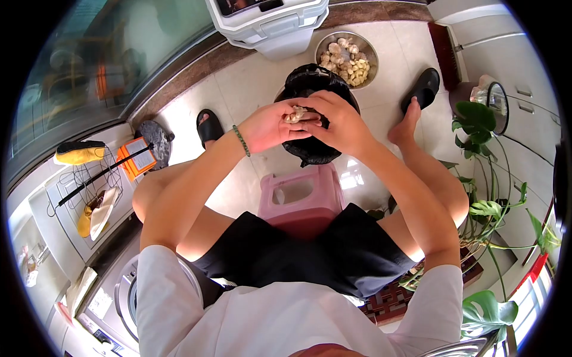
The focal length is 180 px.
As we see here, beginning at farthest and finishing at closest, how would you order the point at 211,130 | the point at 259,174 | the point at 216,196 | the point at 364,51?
the point at 216,196 → the point at 259,174 → the point at 211,130 → the point at 364,51

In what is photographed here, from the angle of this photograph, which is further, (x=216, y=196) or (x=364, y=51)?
(x=216, y=196)

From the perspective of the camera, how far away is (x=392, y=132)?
65.4 cm

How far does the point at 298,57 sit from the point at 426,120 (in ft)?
2.080

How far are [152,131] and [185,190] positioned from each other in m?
0.721

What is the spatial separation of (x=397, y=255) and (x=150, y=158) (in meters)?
1.070

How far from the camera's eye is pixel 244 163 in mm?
787

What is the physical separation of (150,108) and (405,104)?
46.69 inches

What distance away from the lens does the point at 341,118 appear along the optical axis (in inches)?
10.45

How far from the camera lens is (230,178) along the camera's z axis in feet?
2.721

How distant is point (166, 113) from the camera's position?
2.312ft

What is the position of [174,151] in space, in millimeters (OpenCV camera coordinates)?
(-581, -172, 800)

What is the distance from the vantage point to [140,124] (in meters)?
0.695

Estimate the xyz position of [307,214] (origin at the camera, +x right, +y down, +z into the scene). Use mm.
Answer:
(56, 87, 532)

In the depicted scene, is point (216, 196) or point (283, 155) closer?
point (283, 155)

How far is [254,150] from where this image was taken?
1.041ft

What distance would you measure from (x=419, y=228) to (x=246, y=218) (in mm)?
405

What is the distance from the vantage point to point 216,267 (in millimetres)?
370

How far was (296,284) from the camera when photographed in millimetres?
328

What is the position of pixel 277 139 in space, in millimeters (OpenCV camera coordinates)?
(-20, -85, 332)

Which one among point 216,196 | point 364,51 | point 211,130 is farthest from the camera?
point 216,196

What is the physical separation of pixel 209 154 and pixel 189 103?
59.6 cm

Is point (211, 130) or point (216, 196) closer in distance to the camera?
point (211, 130)
